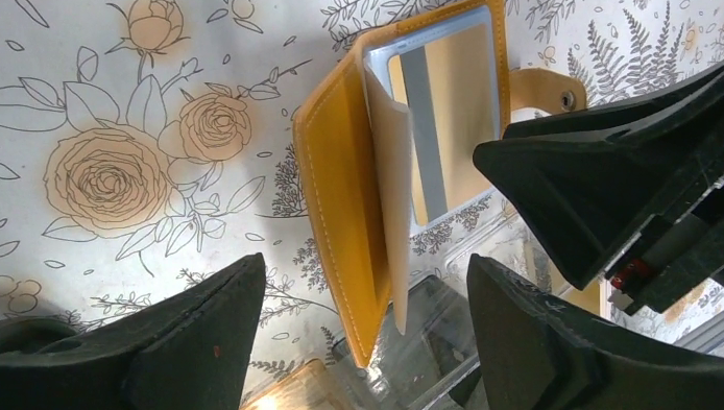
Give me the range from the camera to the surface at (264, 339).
From where the picture was taken, the surface at (264, 339) is about 221 mm away.
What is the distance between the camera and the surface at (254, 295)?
The surface at (254, 295) lies at roughly 134 mm from the camera.
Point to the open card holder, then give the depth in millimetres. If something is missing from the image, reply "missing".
(334, 196), 136 mm
